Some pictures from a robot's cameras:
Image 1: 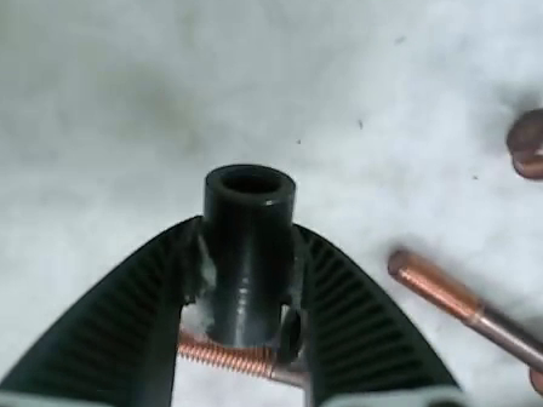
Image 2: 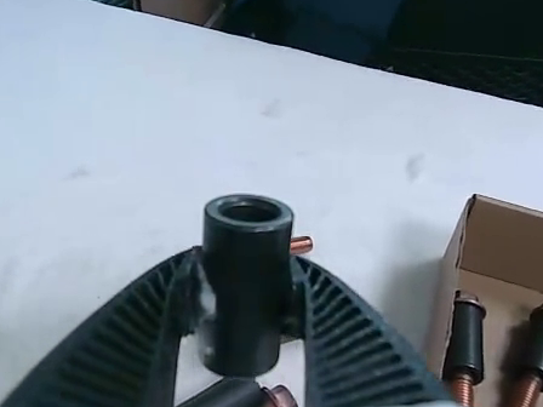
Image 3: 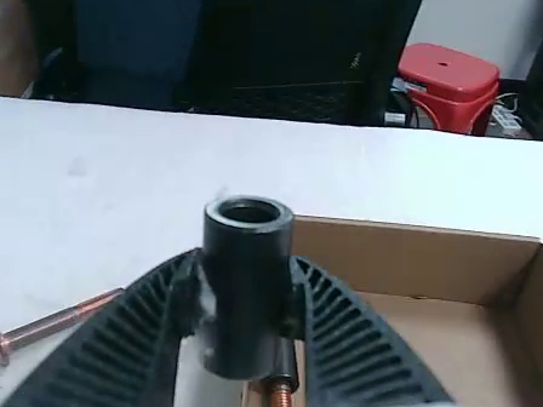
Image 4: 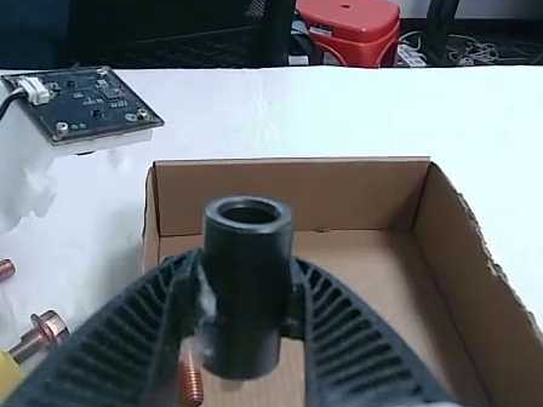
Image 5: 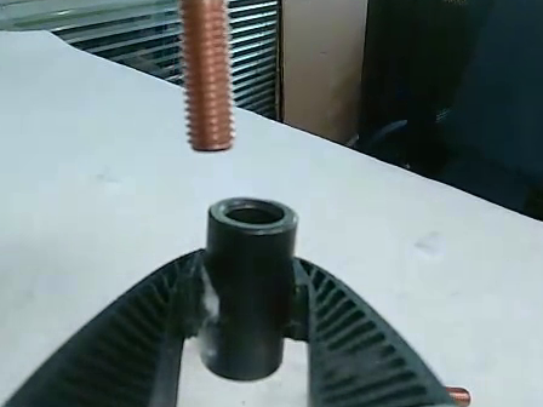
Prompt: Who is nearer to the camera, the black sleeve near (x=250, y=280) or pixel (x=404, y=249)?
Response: black sleeve near (x=250, y=280)

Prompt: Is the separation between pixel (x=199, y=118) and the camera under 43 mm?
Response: No.

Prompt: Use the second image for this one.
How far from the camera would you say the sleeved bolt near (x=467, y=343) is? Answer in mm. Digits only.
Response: 247

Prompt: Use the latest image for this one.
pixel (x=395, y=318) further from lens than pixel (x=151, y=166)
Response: No.

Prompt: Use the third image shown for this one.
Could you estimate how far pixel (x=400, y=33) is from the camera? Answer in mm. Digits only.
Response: 602

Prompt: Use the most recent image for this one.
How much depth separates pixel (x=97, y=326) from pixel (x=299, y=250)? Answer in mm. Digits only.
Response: 264

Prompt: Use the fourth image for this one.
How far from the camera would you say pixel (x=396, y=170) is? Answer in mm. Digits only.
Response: 287

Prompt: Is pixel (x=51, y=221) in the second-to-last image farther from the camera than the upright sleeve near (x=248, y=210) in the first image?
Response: Yes.

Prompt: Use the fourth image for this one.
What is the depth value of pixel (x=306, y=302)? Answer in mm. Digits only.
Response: 113

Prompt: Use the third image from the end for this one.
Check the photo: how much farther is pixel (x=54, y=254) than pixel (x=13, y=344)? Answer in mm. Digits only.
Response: 65

